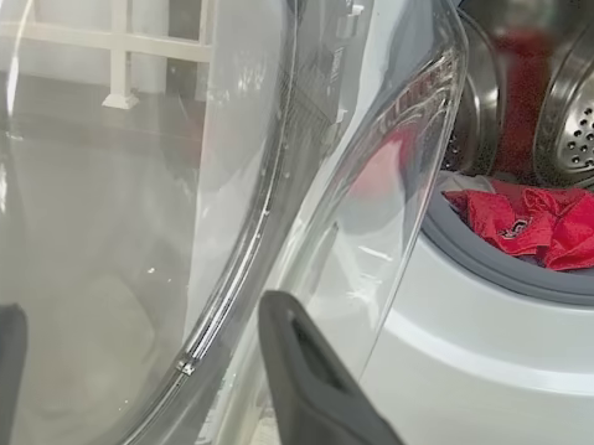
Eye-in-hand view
Tell me the distance from the camera to the point at <404, 420>. Report lengths in cm.
Answer:
59.2
Tell me the distance from the camera to the point at <512, 218>. Report lengths in cm.
Answer:
56.4
Tell me the distance from the camera to the point at <561, 431>. Report lengths in cm.
Answer:
57.8
